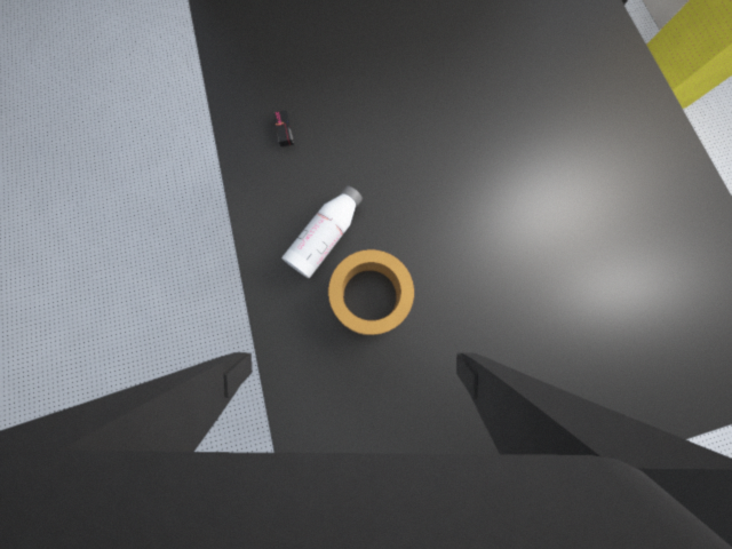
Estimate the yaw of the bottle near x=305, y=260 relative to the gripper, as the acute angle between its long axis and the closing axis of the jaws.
~55°.
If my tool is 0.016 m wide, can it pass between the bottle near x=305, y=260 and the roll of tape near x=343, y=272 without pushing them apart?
Yes.
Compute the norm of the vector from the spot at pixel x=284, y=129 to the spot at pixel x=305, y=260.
~0.223 m.
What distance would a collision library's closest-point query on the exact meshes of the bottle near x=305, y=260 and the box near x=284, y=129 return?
~0.120 m.
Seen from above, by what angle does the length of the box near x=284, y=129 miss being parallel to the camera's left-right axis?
~77°.
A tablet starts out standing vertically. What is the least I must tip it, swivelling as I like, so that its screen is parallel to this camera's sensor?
~77°.
